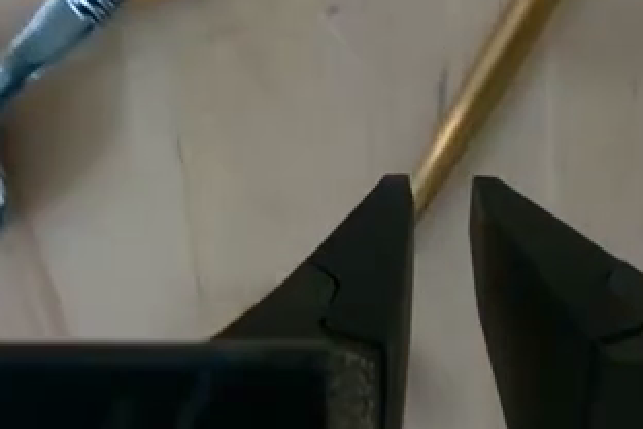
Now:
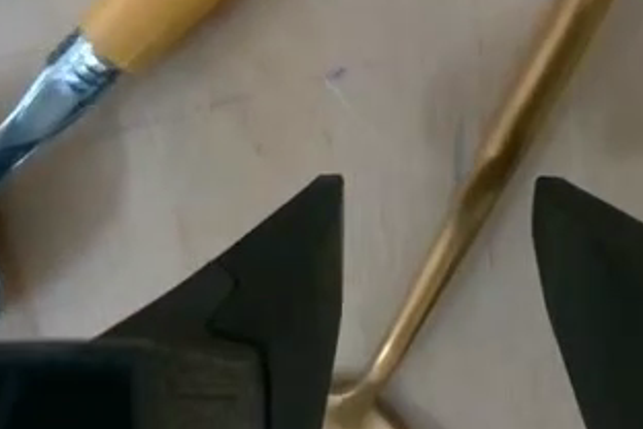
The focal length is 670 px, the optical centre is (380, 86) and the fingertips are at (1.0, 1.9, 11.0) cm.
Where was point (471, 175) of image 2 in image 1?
[454, 110]
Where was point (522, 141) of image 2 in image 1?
[500, 83]
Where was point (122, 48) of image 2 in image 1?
out of view
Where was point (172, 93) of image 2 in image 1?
[173, 21]
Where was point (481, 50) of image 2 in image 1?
out of view
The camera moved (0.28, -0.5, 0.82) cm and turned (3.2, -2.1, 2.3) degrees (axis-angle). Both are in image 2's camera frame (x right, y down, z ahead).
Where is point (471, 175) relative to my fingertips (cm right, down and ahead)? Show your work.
Same point in image 1: (454, 110)
Lens distortion: small
Corrected for the turn = (454, 110) rotated by (-3.2, 2.1, -2.3) degrees = (481, 144)
Disparity in y = 144 - 175 = -31 px
Pixels from centre = 144 - 86 = 58 px
Depth = (focal length · move down - pixels from centre · move ahead) / disparity = (670 · (-0.5) - 58 · 0.82) / (-31) = (-335 - 47.56) / (-31) = -382.56 / (-31) = 12.3 cm
Right of the camera = (x - centre x) · depth / focal length = (471 - 380) · 12.3 / 670 = 1.7 cm
Down from the camera = (y - centre y) · depth / focal length = (175 - 86) · 12.3 / 670 = 1.6 cm
From the fingertips = (right, down, depth) - fingertips = (1.7, 1.6, 12.3) - (1.0, 1.9, 11.0) = (0.7, -0.3, 1.3) cm
Would closing now pinch that exact spot? maybe
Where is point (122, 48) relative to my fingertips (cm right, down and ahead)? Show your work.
Same point in image 1: out of view, so can't triangulate
Depth by eye ≈ 10.7 cm
Right of the camera = (x - centre x) · depth / focal length = (122 - 380) · 10.7 / 670 = -4.1 cm
Down from the camera = (y - centre y) · depth / focal length = (48 - 86) · 10.7 / 670 = -0.6 cm
From the fingertips = (right, down, depth) - fingertips = (-4.1, -0.6, 10.7) - (1.0, 1.9, 11.0) = (-5.1, -2.5, -0.3) cm
Would closing now pinch that exact spot? no
